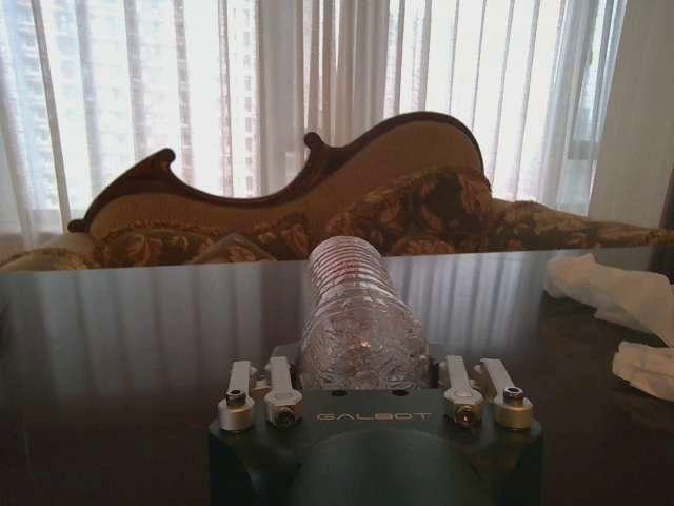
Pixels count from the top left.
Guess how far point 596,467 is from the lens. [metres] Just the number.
0.181
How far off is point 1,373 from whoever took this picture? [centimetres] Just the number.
23.5
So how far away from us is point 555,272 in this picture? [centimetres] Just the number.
36.5
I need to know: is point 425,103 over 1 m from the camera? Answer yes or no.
yes
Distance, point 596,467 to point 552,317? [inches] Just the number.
6.9
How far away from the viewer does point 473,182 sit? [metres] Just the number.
1.589
